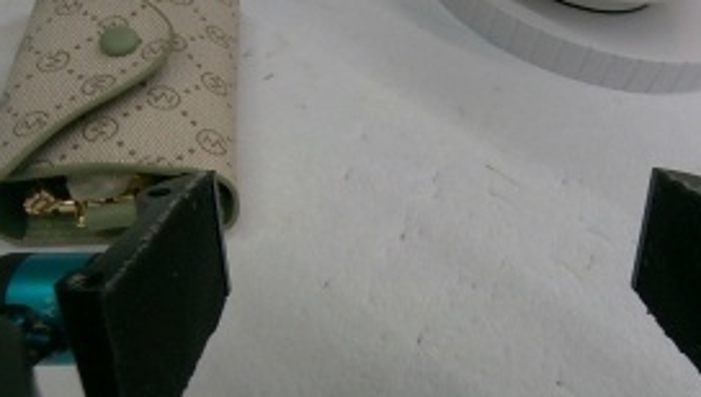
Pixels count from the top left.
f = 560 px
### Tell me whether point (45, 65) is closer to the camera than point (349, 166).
yes

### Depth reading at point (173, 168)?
about 0.143 meters

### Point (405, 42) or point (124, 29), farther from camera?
point (405, 42)

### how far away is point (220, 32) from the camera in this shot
about 0.186 meters

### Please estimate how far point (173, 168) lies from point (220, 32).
about 0.063 meters

